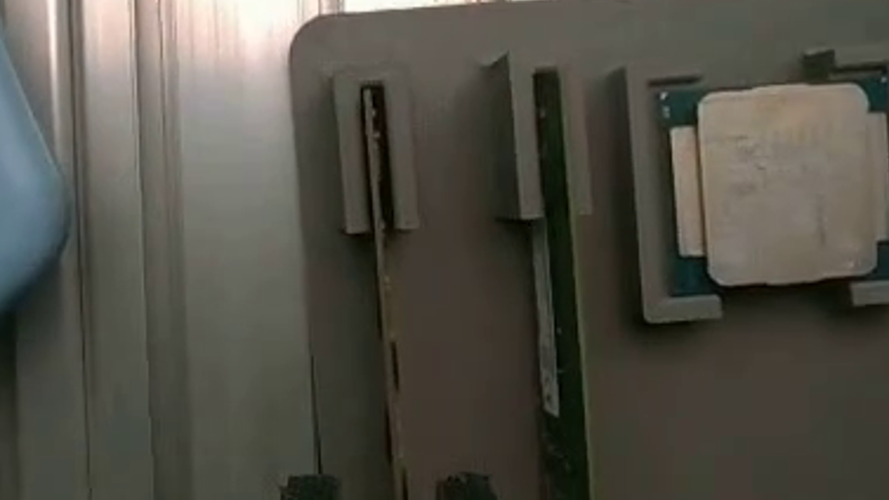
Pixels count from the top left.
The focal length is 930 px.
Looking at this photo directly, which side of the picture is the square silver processor on, right or left?
Answer:
right
With pixel x increasing to the right, is the image centre's x minus the square silver processor's x-coordinate positive or negative?
Answer:
negative
